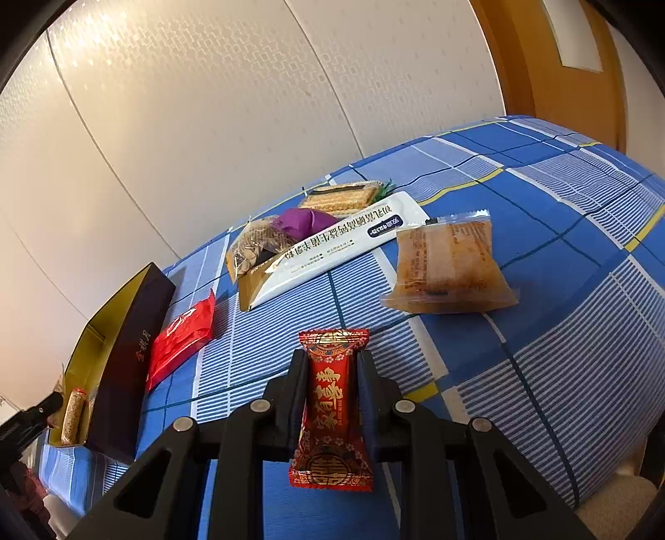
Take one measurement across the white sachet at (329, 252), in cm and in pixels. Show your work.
Actual size ≈ 3.1 cm
Edges: (319, 232), (336, 266)
Apparent size = √((336 − 319)² + (266 − 232)²) = 38 px
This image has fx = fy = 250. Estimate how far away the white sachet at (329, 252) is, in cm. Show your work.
Distance = focal length × actual size ÷ apparent size = 250 × 3.1 ÷ 38 = 20.4 cm
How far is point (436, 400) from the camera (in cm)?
10.4
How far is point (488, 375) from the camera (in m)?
0.099
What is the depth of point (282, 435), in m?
0.067
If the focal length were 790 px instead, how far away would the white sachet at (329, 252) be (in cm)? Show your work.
Distance = focal length × actual size ÷ apparent size = 790 × 3.1 ÷ 38 = 64.4 cm
